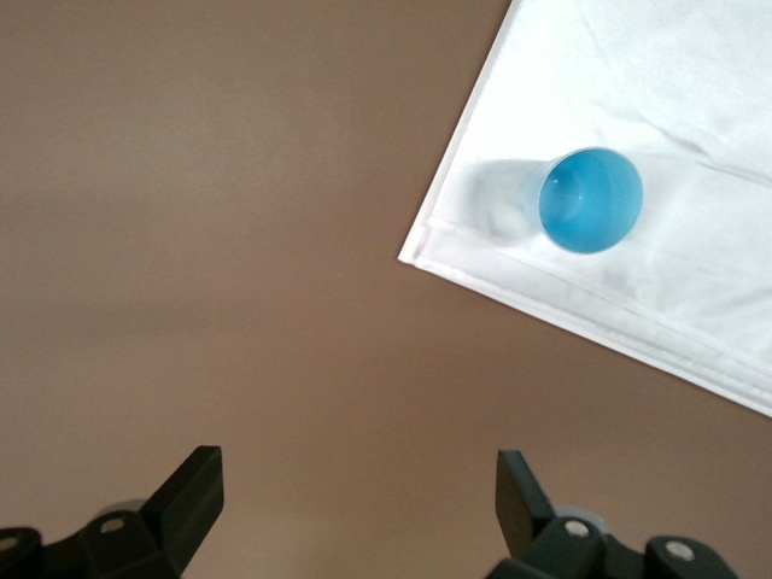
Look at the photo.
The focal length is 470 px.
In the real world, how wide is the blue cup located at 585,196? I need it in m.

Roughly 0.089 m.

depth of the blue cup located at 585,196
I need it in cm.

Roughly 40.1 cm.

